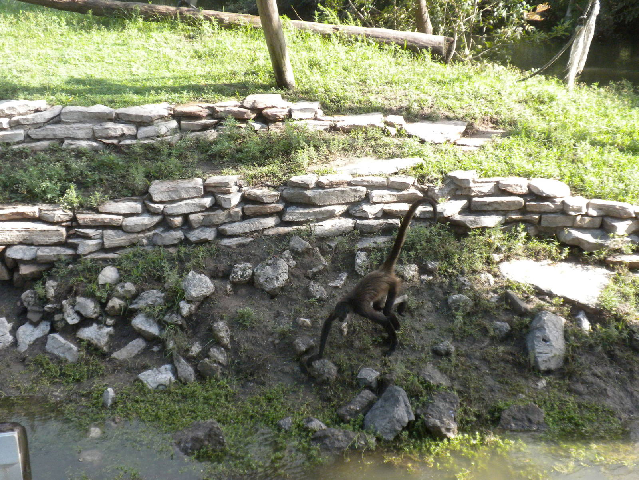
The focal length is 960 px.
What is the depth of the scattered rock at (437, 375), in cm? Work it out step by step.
Endpoints: (423, 366), (450, 386)
Actual span ≈ 21.0 cm
Span in pixels = √((450 − 423)² + (386 − 366)²) = 34 px
Distance = focal length × actual span / span in pixels = 960 × 21.0 / 34 = 592.9 cm
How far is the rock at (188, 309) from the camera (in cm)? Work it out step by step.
Endpoints: (179, 302), (200, 302)
Actual span ≈ 15.9 cm
Span in pixels = 200 − 179 = 21 px
Distance = focal length × actual span / span in pixels = 960 × 15.9 / 21 = 726.9 cm
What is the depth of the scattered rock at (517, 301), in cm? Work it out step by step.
Endpoints: (505, 291), (530, 312)
Actual span ≈ 22.1 cm
Span in pixels = √((530 − 505)² + (312 − 291)²) = 33 px
Distance = focal length × actual span / span in pixels = 960 × 22.1 / 33 = 642.9 cm
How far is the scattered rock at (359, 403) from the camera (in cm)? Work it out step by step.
Endpoints: (341, 419), (374, 393)
Actual span ≈ 28.3 cm
Span in pixels = √((374 − 341)² + (419 − 393)²) = 42 px
Distance = focal length × actual span / span in pixels = 960 × 28.3 / 42 = 646.9 cm
